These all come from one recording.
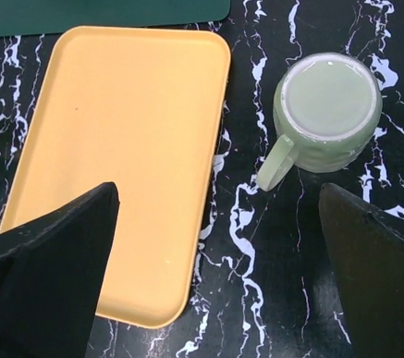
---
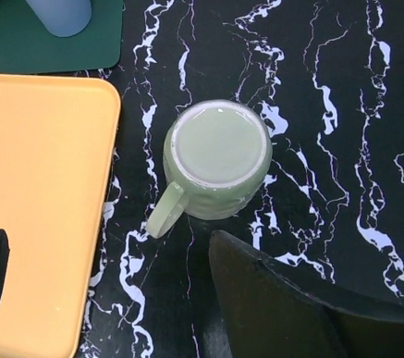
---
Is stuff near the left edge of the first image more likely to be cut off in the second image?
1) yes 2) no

1)

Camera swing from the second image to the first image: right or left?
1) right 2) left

2)

